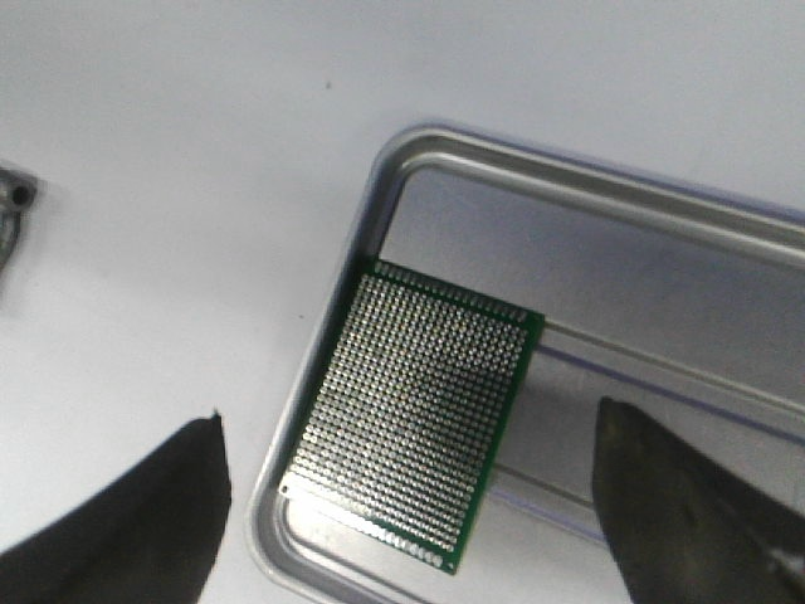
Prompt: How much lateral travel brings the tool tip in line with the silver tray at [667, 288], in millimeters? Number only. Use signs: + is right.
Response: 76

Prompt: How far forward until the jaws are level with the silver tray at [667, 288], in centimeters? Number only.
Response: 7.5

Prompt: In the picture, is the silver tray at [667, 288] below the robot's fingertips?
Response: no

